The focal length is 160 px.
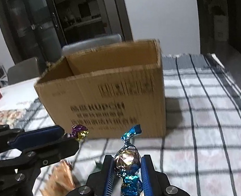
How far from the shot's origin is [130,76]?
0.22 meters

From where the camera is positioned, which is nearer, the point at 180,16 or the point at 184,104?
the point at 184,104

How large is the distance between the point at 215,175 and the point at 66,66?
396mm

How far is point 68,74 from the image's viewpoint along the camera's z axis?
393mm

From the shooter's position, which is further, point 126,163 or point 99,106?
point 99,106

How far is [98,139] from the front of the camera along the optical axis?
1.082ft

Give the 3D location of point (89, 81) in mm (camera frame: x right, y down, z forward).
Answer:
(-47, -25, 240)

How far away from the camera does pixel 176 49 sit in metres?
1.32

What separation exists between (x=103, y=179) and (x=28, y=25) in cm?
204.4

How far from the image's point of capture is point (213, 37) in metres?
2.79

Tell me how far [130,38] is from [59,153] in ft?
4.52

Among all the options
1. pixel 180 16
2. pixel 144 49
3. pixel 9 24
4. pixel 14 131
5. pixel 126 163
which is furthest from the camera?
pixel 9 24

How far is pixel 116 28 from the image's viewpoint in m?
1.48

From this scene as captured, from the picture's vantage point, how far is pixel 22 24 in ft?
5.07

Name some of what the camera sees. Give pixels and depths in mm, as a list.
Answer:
- purple candy [79, 132]: 152 mm

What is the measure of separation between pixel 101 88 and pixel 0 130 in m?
0.15

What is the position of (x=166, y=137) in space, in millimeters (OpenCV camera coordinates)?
(88, 75, 290)

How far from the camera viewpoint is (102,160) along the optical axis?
282 millimetres
